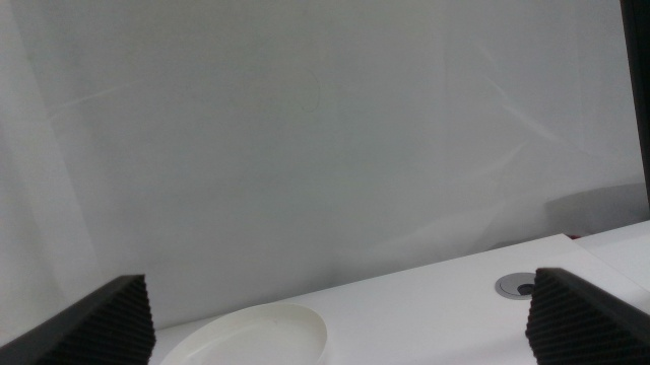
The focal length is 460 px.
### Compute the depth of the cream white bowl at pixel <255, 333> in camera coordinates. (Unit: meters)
Depth: 0.540 meters.

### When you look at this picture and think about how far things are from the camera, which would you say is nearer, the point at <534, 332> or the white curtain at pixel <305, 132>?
The point at <534, 332> is in front.

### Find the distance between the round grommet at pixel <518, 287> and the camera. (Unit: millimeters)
Approximately 505 millimeters.

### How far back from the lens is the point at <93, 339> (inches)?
The depth is 3.7 inches.

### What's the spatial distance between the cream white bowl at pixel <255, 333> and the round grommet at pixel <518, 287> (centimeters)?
Around 30.1 centimeters.

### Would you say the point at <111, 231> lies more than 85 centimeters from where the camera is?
no

